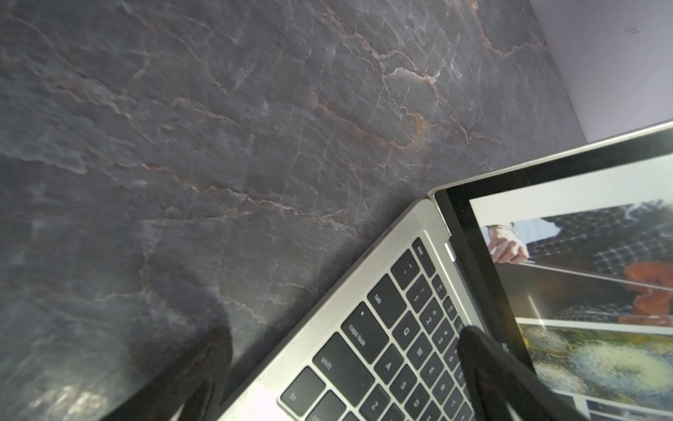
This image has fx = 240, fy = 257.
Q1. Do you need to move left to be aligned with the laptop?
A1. Nope.

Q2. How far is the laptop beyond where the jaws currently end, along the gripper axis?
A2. 3.7cm.

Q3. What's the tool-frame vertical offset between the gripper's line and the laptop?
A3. 3.2cm up.

